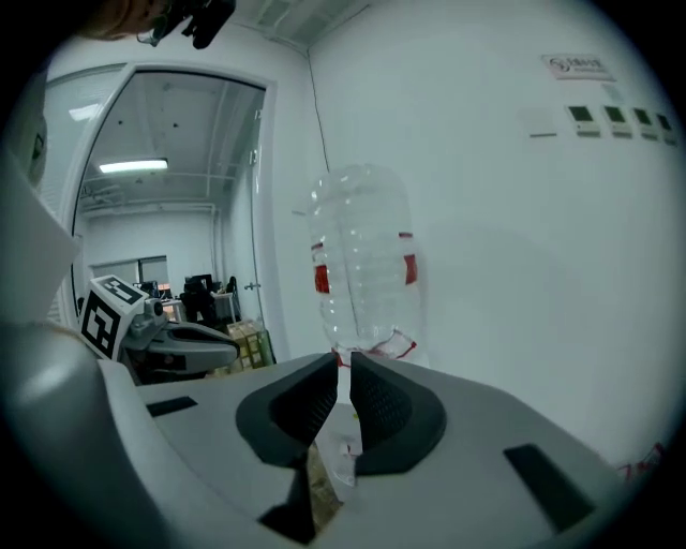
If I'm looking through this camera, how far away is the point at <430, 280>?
18.3 inches
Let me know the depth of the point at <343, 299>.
12.1 inches
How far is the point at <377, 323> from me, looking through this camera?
12.6 inches
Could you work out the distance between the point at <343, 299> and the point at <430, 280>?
12.3 inches
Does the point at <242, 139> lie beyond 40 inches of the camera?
Yes
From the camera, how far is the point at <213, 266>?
129.2 inches
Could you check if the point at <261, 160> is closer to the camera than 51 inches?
Yes
